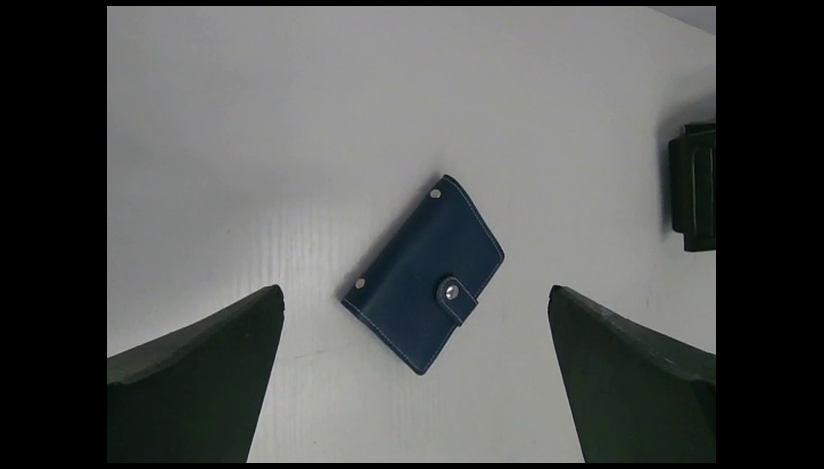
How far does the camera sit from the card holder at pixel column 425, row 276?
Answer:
27.3 cm
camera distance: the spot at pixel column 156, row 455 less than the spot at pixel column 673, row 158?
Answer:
Yes
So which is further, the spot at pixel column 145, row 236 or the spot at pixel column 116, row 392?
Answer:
The spot at pixel column 145, row 236
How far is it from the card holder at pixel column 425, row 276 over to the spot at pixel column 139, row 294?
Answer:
14.9 cm
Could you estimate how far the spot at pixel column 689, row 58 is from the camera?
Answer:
43.7 cm
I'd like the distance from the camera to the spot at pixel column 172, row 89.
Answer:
19.6 cm
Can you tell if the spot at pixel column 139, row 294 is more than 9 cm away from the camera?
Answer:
Yes
